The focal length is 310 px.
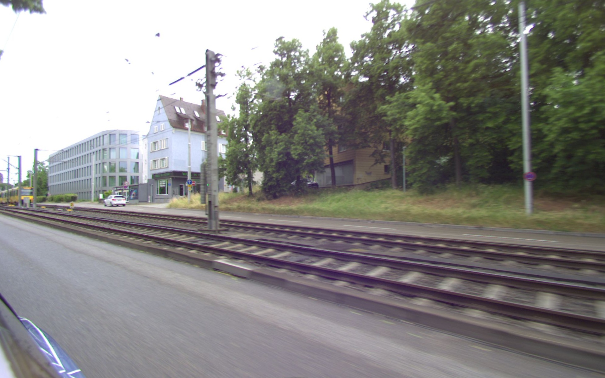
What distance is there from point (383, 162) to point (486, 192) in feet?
45.1

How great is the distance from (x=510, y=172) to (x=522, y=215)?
1455 centimetres

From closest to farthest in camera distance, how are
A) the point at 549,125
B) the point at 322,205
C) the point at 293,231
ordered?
1. the point at 293,231
2. the point at 549,125
3. the point at 322,205

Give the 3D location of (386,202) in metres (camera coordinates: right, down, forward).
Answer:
(6.17, 0.98, 21.94)

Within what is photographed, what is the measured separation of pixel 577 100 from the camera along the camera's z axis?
1290 centimetres

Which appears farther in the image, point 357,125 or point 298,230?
point 357,125

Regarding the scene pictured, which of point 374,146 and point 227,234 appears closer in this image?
point 227,234

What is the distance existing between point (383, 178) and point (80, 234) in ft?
98.4

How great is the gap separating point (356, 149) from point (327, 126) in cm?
448

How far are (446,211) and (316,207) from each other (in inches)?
350

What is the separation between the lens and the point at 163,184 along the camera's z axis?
51502 mm

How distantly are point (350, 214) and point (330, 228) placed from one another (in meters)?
6.10

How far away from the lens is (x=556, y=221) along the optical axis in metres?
13.7

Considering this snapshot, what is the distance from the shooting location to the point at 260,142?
109ft

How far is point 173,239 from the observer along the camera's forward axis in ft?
35.7

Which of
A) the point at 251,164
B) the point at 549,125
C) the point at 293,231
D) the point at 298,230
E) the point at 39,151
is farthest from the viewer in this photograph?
the point at 39,151

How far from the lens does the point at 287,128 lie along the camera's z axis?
28.8m

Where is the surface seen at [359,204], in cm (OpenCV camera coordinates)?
(423, 114, 2164)

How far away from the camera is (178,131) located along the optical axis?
166 ft

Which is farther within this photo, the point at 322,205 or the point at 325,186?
the point at 325,186

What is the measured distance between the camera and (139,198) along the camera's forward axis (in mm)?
57160

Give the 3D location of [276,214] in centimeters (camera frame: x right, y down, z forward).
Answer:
(-168, 210, 2527)

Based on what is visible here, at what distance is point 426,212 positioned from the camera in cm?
1762
